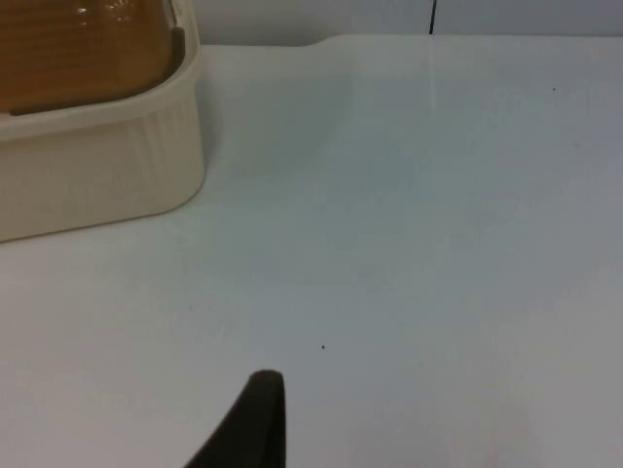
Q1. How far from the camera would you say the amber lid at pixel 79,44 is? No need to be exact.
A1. 42 cm

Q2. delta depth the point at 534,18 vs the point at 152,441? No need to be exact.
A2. 31 cm

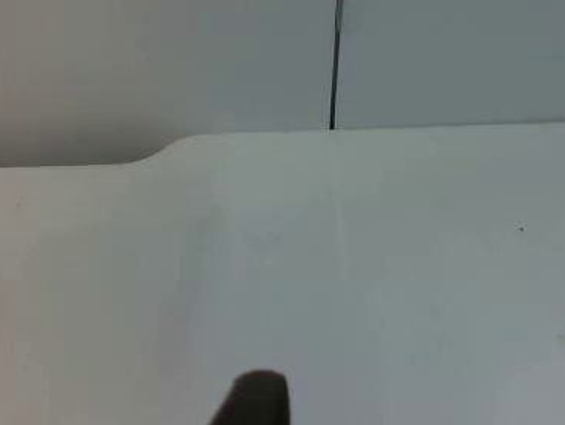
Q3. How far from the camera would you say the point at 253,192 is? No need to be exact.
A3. 67 cm

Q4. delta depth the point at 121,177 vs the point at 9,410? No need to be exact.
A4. 13 cm

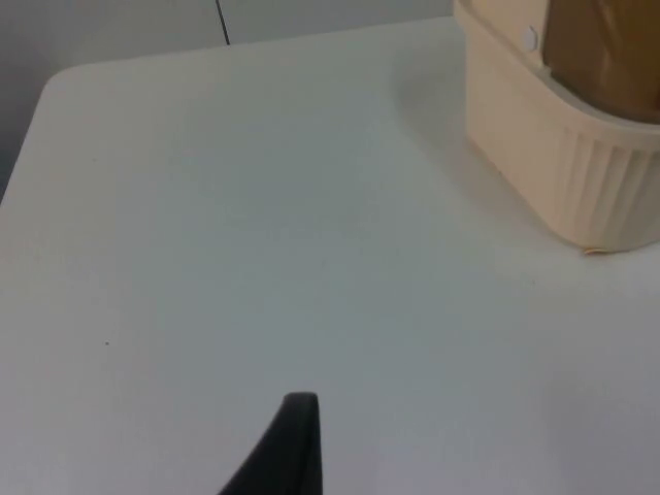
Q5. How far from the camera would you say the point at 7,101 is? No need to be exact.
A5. 77 cm

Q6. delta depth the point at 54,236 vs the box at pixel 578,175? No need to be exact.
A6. 12 cm

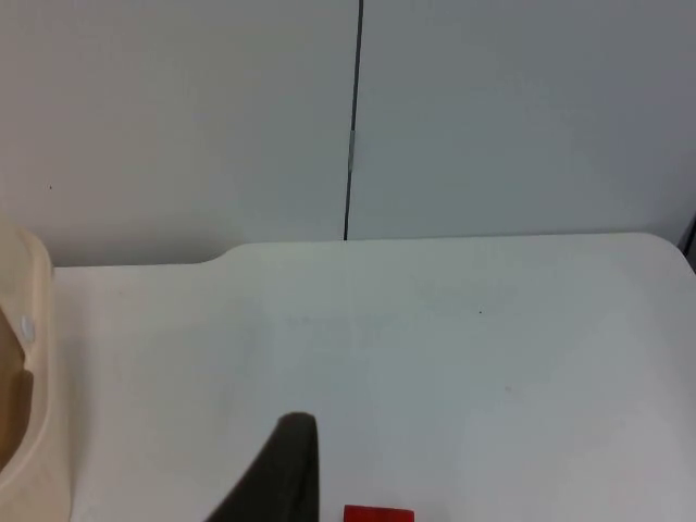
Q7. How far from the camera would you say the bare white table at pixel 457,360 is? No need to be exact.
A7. 62 cm

